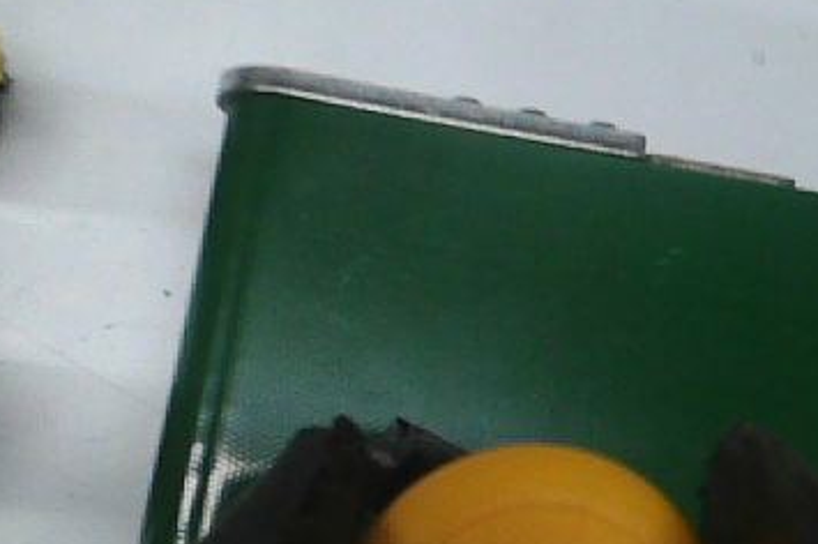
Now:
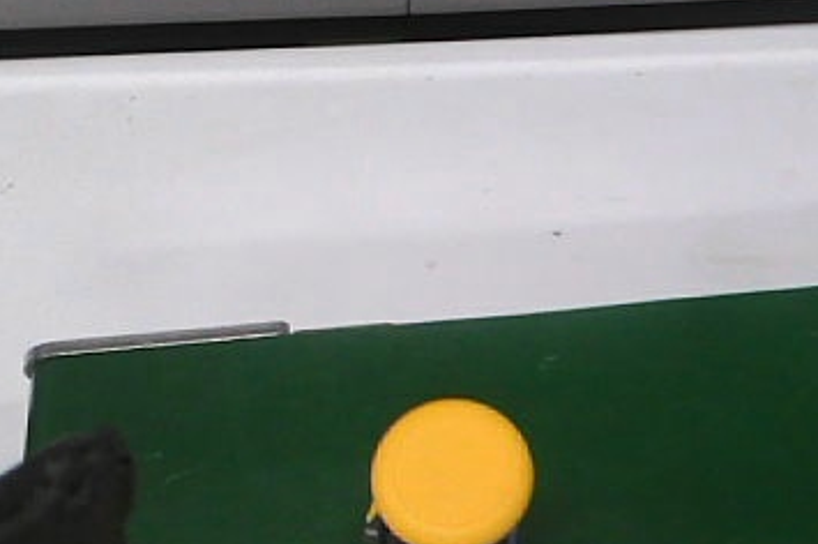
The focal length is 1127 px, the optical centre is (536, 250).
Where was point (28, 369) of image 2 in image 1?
[225, 99]
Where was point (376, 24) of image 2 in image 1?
out of view
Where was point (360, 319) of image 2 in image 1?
[649, 113]
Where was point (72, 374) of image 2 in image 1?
[296, 127]
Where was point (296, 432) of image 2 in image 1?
[623, 318]
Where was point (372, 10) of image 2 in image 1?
out of view
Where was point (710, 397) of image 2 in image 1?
out of view
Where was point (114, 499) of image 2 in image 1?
on the gripper
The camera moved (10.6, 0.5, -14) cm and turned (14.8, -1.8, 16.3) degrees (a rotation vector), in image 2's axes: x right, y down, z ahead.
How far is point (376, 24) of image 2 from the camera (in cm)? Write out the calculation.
Same point in image 1: out of view, so can't triangulate
Depth by eye ≈ 52.4 cm
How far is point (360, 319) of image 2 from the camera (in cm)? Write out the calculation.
Same point in image 1: (649, 113)
Lens distortion: small
Corrected for the turn = (649, 113) rotated by (-14.8, 1.8, -16.3) degrees = (683, 370)
Disparity in x = 683 - 360 = 323 px
Pixels from centre = 683 - 536 = 147 px
Depth = (focal length * move right - pixels from centre * move ahead) / disparity = (1127 * 10.6 - 147 * (-14)) / 323 = (11946.2 - (-2058)) / 323 = 14004.2 / 323 = 43.4 cm
